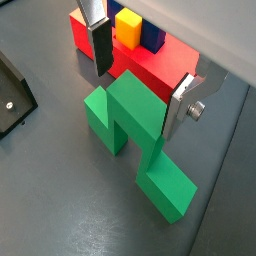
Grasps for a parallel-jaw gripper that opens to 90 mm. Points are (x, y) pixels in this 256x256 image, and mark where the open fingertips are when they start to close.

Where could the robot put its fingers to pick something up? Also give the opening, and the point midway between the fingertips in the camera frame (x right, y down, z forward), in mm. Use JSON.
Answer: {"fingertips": [[113, 158], [164, 101]], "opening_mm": 78, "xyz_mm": [17, -1, 165]}

